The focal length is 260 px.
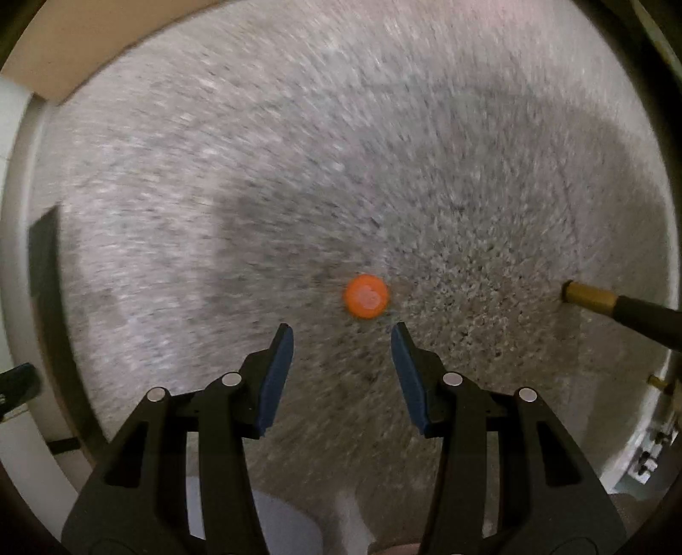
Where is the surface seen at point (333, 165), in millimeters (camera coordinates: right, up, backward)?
(-7, 75, -195)

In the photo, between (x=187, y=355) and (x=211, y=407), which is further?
(x=187, y=355)

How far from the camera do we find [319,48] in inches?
7.70

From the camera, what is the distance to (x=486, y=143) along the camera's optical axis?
0.20m

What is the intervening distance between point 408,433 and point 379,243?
6.64 inches

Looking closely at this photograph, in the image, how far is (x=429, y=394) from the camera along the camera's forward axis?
0.07 meters

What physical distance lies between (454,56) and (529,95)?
0.10m

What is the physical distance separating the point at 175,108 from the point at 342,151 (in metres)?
0.18

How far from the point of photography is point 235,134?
0.637 feet

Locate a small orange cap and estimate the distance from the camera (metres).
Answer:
[366, 296], 0.184 metres

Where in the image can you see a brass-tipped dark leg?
(597, 299)

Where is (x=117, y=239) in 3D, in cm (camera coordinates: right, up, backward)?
(-22.5, 2.3, -19.1)

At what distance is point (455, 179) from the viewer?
19.5cm

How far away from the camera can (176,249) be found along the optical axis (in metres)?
0.19

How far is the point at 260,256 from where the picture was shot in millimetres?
194

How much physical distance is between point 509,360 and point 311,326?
0.587 feet

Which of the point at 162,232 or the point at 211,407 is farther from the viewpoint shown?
the point at 162,232

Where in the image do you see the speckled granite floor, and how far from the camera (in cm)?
(298, 170), 19.5 cm

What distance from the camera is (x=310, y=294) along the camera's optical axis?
0.19 metres
